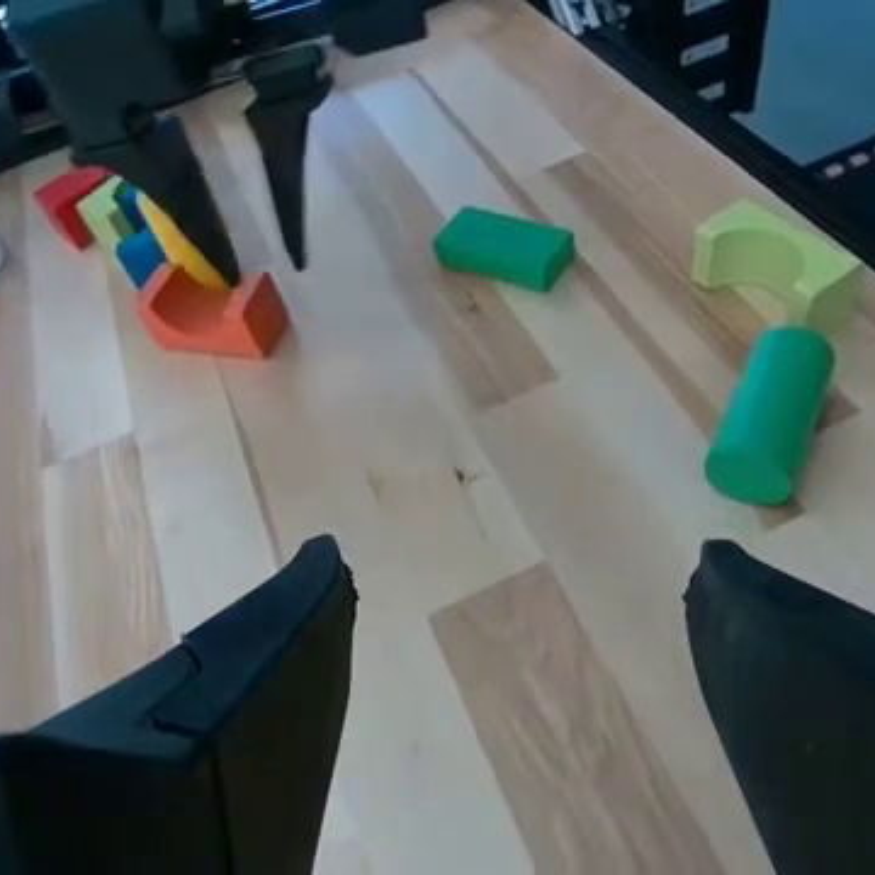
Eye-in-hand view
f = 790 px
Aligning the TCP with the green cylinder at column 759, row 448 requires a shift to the right.
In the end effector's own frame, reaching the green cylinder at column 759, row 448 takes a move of 9.2 cm right, 3.3 cm down and 14.5 cm forward.
